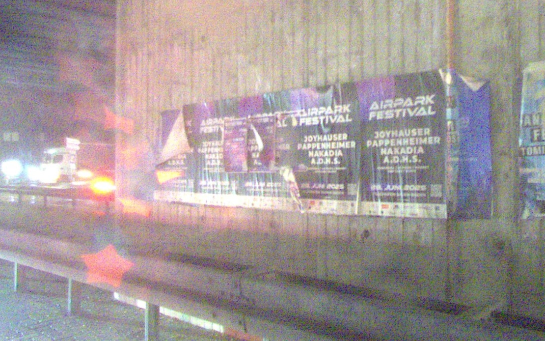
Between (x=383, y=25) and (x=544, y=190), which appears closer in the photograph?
(x=544, y=190)

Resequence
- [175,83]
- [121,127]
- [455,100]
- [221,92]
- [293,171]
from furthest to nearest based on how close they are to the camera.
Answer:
1. [121,127]
2. [175,83]
3. [221,92]
4. [293,171]
5. [455,100]

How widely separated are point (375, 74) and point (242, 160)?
4.33 ft

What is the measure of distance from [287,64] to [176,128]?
1.34m

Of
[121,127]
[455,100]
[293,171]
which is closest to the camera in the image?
[455,100]

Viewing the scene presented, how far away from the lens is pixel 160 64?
4664mm

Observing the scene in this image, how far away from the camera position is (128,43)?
5.03 meters

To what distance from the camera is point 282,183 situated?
3.56 m

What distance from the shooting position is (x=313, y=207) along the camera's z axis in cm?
337

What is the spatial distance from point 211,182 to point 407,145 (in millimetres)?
1840

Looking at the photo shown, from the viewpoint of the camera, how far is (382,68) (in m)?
2.95

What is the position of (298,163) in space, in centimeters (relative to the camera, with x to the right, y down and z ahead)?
(19, -5, 345)

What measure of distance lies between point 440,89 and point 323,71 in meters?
0.89

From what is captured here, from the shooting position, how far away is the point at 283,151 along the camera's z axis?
361 centimetres

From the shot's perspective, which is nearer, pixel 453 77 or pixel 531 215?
pixel 531 215

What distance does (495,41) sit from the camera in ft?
8.33

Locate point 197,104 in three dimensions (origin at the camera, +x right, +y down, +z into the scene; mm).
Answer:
(-638, -550, 4296)

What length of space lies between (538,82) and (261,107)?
1967mm

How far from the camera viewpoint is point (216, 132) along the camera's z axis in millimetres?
4077

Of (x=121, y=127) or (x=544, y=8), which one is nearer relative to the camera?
(x=544, y=8)

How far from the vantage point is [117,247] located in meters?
8.98

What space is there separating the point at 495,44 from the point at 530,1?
0.26 metres

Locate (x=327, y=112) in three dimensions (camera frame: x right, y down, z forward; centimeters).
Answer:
(37, -38, 325)
